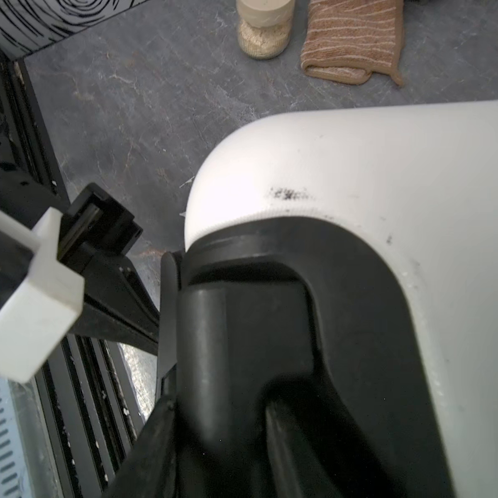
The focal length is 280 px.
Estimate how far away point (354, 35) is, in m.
0.401
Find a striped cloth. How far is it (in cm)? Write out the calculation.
Pixel: (353, 38)
Endpoints: (304, 42), (403, 42)
Span in pixels = 403 - 304 = 99 px
True span: about 13.8 cm
Distance = focal length * true span / span in pixels = 280 * 13.8 / 99 = 39.0 cm
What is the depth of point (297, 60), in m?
0.422
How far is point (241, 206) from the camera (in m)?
0.088
